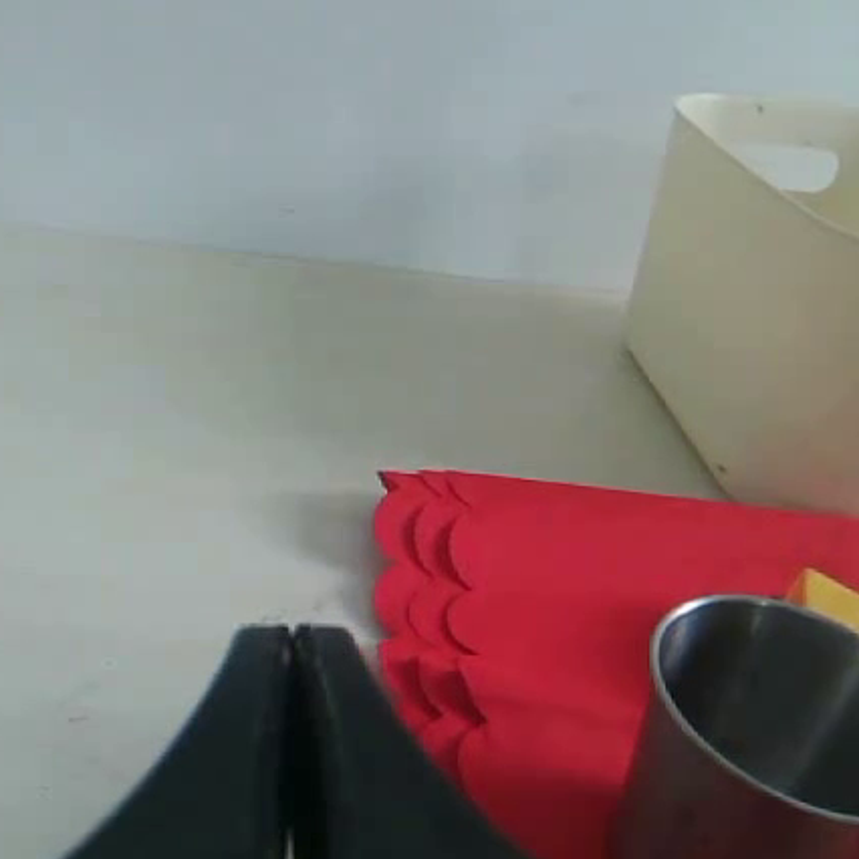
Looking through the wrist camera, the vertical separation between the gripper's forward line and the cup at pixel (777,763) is 4.2 in down.
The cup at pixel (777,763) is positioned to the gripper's right.
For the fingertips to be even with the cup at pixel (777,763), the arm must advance 4.7 in.
